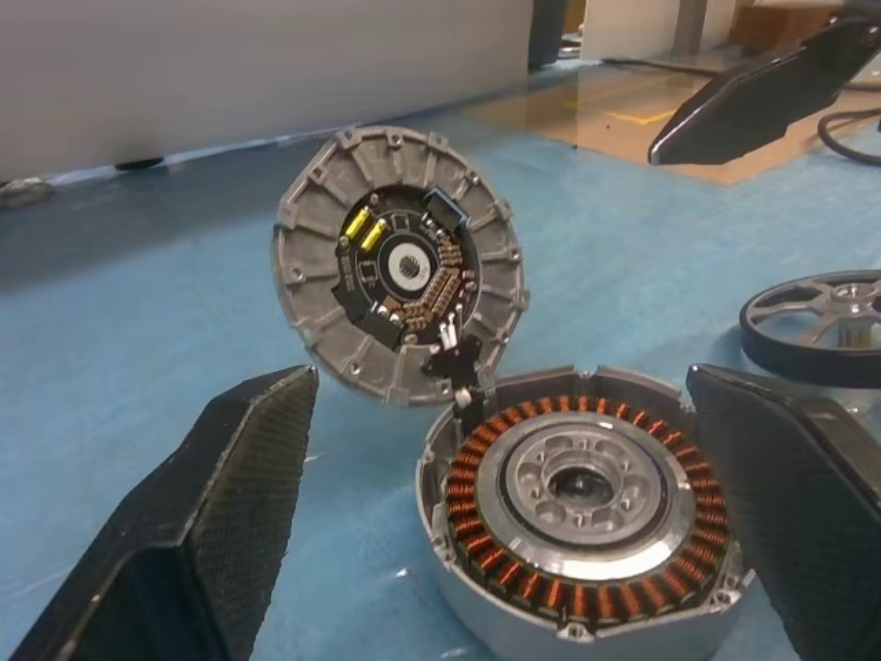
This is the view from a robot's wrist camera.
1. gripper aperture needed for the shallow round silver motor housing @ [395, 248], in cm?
8.1
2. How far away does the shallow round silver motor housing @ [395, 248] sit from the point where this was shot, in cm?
16.3
